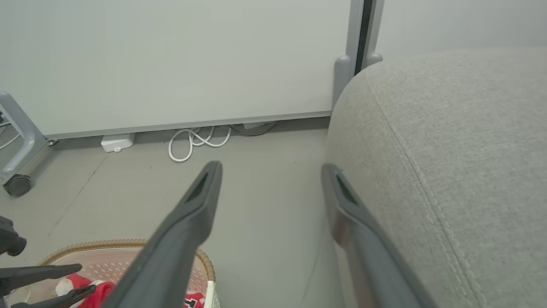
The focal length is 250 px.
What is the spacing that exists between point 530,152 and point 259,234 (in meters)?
0.470

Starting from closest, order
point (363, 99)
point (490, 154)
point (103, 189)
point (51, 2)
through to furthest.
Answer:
point (490, 154) → point (363, 99) → point (51, 2) → point (103, 189)

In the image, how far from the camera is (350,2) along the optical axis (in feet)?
1.798

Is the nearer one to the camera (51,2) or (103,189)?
(51,2)

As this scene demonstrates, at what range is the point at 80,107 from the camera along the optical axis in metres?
0.706

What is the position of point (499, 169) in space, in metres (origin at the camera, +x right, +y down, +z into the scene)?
(0.162, 0.011, 0.170)

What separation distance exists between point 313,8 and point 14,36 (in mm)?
723

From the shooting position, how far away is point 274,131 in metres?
0.818

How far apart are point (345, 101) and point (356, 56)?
34.9 centimetres

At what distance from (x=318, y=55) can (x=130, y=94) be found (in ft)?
1.711

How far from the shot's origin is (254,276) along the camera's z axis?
18.87 inches

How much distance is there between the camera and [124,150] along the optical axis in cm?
80.2

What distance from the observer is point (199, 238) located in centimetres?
8.1

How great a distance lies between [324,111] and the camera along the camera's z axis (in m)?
0.740

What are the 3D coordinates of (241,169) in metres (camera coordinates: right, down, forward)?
(-0.091, 0.044, 0.698)

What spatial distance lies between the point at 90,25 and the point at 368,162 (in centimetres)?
68.4

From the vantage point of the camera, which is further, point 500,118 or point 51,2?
point 51,2

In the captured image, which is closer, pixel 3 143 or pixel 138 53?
pixel 138 53

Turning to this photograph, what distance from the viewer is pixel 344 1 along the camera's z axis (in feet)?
1.792

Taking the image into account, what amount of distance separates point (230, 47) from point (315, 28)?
20.8 cm

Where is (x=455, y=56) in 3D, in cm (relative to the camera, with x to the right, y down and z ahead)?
(23.8, -12.7, 31.6)

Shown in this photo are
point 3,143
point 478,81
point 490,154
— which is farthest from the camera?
point 3,143

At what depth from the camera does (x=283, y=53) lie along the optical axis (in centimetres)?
62.3
